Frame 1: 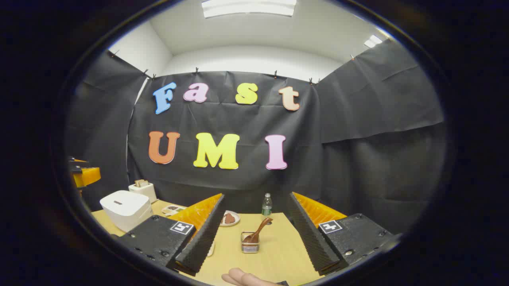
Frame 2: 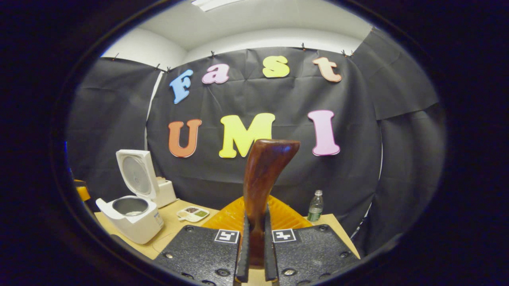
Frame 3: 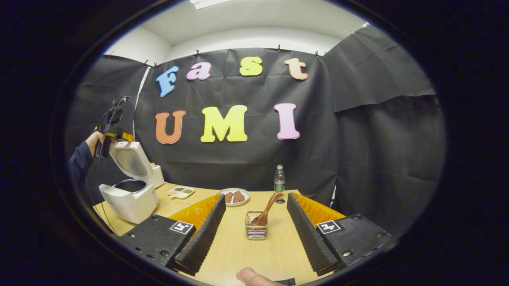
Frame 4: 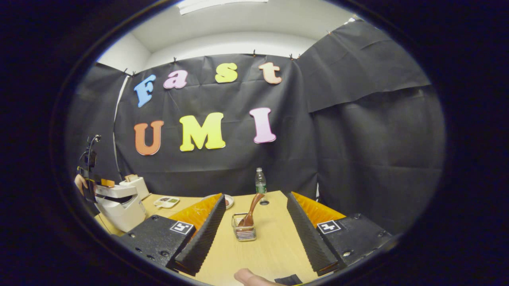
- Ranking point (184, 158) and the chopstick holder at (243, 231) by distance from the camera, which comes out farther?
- point (184, 158)
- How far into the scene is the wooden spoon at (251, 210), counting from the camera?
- 41.3 centimetres
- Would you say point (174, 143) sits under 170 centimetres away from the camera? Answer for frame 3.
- yep
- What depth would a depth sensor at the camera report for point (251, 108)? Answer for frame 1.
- 110.0 centimetres
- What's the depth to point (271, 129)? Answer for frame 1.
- 107.6 centimetres
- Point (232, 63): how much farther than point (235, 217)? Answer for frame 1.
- 46.2 centimetres
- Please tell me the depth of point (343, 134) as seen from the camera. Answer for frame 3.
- 82.6 centimetres
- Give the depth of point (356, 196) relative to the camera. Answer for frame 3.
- 61.7 centimetres
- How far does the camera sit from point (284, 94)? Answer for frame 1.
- 115.8 centimetres
